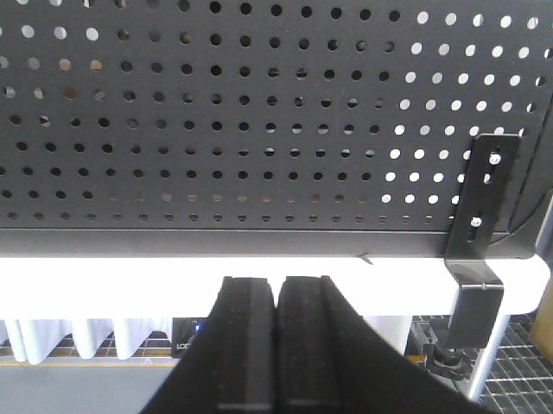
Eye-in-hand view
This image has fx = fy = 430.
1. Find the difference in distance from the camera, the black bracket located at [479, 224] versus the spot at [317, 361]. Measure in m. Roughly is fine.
about 0.21 m
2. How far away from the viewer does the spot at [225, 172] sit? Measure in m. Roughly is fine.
about 0.27 m
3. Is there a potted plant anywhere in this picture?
No, there isn't one.
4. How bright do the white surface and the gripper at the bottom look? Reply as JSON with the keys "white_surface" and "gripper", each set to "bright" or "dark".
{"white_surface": "bright", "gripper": "dark"}
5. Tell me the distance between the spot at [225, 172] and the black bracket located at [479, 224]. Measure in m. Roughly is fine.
about 0.17 m
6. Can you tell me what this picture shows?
A dark gripper reaches up from the bottom of the view toward a bright white surface, with a dark grey panel full of round holes behind it and a black bracket on the right.
